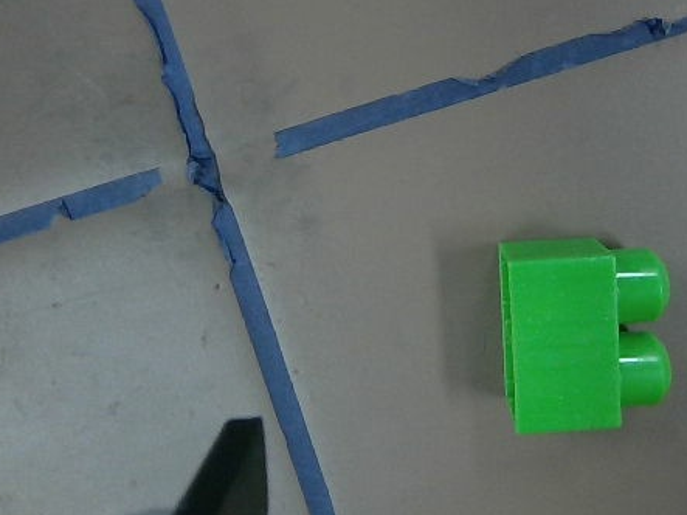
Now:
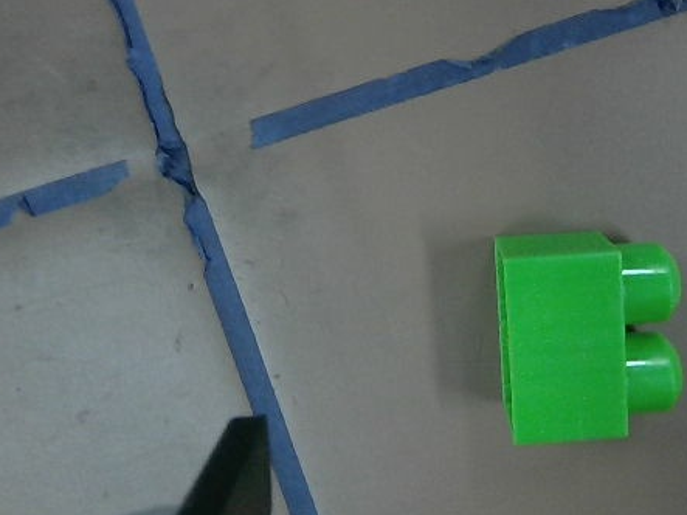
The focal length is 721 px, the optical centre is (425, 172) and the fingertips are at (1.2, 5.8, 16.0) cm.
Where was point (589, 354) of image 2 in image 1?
[586, 352]
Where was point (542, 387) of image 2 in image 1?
[542, 381]
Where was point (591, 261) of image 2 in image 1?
[588, 265]
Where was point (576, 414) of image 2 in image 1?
[573, 407]
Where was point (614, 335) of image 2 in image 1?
[609, 334]
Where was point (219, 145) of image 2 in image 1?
[245, 154]
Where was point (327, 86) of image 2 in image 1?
[346, 101]
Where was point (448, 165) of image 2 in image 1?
[457, 175]
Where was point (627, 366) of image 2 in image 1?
[620, 363]
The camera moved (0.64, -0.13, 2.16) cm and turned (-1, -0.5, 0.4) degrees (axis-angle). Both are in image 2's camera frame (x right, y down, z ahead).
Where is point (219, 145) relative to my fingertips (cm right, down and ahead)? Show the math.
In image 1: (245, 154)
Lens distortion: small
Without the rotation = (245, 154) rotated by (1, 0.5, -0.4) degrees = (251, 143)
Shift in x = 251 - 219 = 32 px
Pixels from centre = 251 - 425 = -174 px
Depth = (focal length * move right - pixels from centre * move ahead) / shift = (721 * 0.64 - (-174) * 2.16) / 32 = (461.44 - (-375.84)) / 32 = 837.28 / 32 = 26.2 cm
Right of the camera = (x - centre x) * depth / focal length = (219 - 425) * 26.2 / 721 = -7.5 cm
Down from the camera = (y - centre y) * depth / focal length = (145 - 172) * 26.2 / 721 = -1.0 cm
Offset = (right, down, depth) - fingertips = (-7.5, -1.0, 26.2) - (1.2, 5.8, 16.0) = (-8.7, -6.8, 10.2) cm
Between the fingers? no
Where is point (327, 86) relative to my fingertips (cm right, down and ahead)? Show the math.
In image 1: (346, 101)
Lens distortion: small
Without the rotation = (346, 101) rotated by (1, 0.5, -0.4) degrees = (352, 89)
Shift in x = 352 - 327 = 25 px
Pixels from centre = 352 - 425 = -73 px
Depth = (focal length * move right - pixels from centre * move ahead) / shift = (721 * 0.64 - (-73) * 2.16) / 25 = (461.44 - (-157.68)) / 25 = 619.12 / 25 = 24.8 cm
Right of the camera = (x - centre x) * depth / focal length = (327 - 425) * 24.8 / 721 = -3.4 cm
Down from the camera = (y - centre y) * depth / focal length = (86 - 172) * 24.8 / 721 = -3.0 cm
Offset = (right, down, depth) - fingertips = (-3.4, -3.0, 24.8) - (1.2, 5.8, 16.0) = (-4.6, -8.8, 8.8) cm
Between the fingers? no
